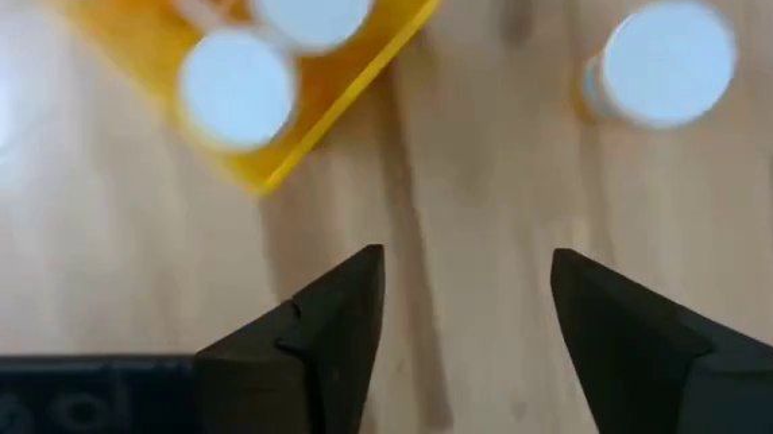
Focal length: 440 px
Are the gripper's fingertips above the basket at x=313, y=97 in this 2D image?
No

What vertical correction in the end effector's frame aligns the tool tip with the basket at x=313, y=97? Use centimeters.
Up: 3.2 cm

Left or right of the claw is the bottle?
Right

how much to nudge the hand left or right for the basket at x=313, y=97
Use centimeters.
Left: 6.0 cm

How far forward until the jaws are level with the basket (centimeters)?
8.5 cm

